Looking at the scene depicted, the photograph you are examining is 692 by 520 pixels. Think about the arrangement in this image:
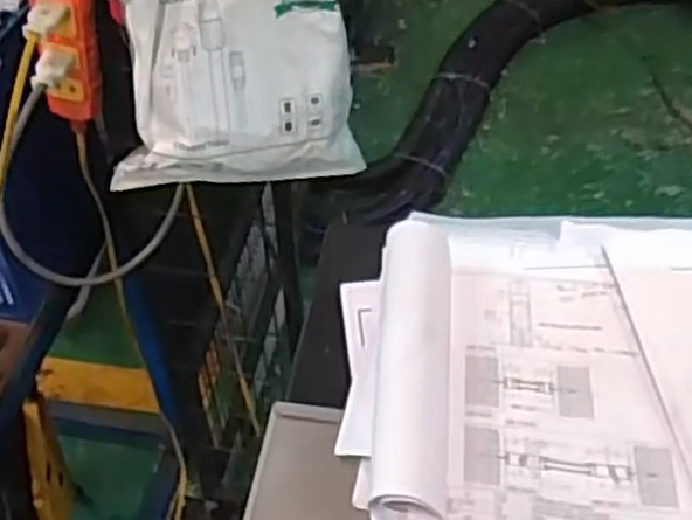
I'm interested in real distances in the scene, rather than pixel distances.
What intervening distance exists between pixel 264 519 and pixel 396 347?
131mm

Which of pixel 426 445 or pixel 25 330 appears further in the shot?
pixel 25 330

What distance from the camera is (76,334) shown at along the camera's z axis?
81.56 inches

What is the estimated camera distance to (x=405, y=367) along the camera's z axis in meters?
0.572

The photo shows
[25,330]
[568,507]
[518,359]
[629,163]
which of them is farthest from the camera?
[629,163]

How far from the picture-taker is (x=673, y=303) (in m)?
0.648

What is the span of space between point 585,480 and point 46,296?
75.8cm

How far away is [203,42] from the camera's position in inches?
30.70

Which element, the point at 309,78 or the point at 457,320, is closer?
the point at 457,320

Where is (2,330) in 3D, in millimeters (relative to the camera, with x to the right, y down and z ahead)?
(-393, 81, 1051)

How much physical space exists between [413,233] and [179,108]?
0.826 feet

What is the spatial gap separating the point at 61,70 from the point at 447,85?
6.138 feet

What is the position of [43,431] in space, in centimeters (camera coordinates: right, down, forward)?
(-49.7, 28.3, 151.4)

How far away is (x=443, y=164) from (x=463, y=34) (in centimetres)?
59.5

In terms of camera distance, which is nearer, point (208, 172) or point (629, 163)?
point (208, 172)

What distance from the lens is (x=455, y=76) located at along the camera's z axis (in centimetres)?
269.8

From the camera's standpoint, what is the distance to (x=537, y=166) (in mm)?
2568

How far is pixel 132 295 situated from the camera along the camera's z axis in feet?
4.577

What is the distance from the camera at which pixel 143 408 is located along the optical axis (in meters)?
2.041

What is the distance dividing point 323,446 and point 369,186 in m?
1.760

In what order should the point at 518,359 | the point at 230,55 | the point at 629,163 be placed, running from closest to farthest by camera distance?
1. the point at 518,359
2. the point at 230,55
3. the point at 629,163

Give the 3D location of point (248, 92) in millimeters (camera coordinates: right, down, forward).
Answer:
(-85, -145, 809)

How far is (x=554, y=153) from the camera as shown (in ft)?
8.561
